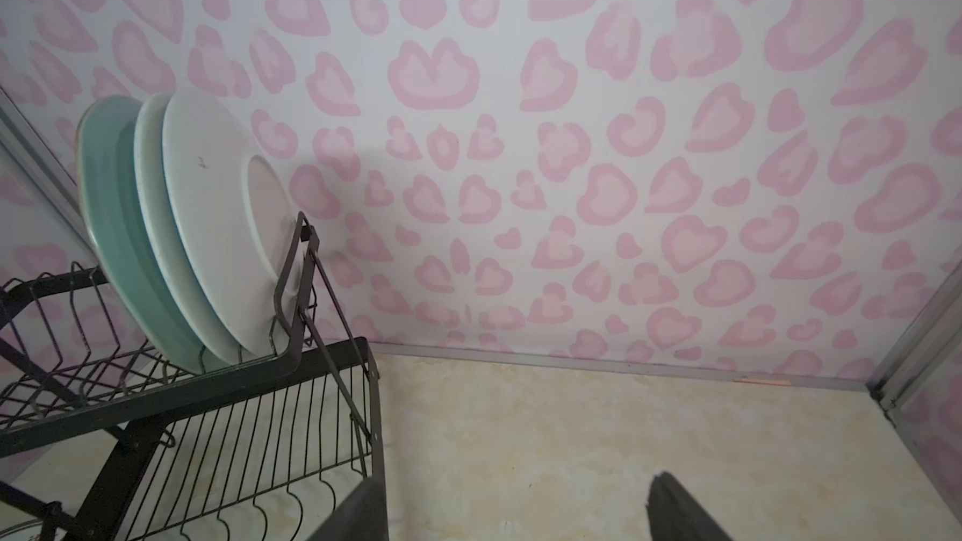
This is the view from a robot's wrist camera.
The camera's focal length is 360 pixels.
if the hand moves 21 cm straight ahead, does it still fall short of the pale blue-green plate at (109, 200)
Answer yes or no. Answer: No.
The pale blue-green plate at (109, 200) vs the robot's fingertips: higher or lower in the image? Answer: Higher.
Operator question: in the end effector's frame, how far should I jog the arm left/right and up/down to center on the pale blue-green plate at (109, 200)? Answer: 23.2 cm left; 3.9 cm up.
